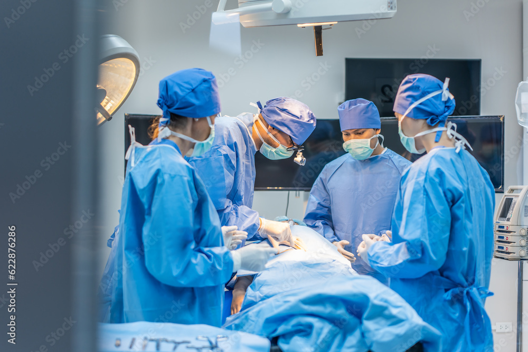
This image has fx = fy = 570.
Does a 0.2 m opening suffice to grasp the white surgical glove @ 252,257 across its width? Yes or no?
Yes
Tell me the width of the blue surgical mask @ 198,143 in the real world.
Approximately 0.20 m
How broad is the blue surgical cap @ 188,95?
Approximately 0.22 m
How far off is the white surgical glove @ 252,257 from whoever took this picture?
Approximately 2.00 m
